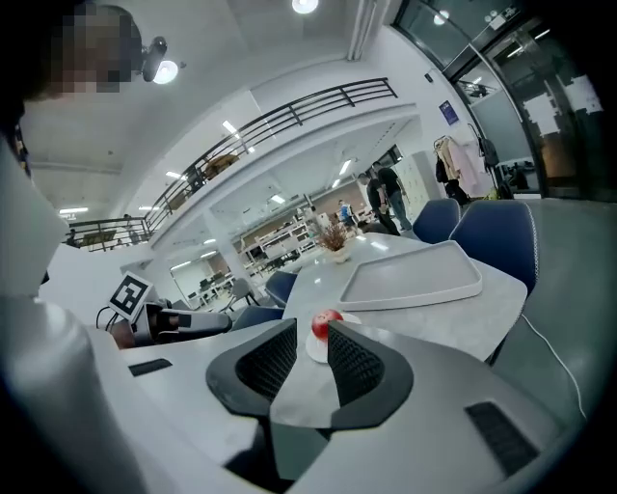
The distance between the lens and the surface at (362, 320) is 0.34 meters.
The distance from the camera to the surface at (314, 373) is 0.25 meters.
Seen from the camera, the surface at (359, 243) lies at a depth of 1.01 meters.
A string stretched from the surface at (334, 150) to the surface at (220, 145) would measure 2.80 meters.
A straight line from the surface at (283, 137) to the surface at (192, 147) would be 4.31 meters long.
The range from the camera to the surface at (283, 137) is 2.33 meters.
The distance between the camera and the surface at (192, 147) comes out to 3.75 meters.
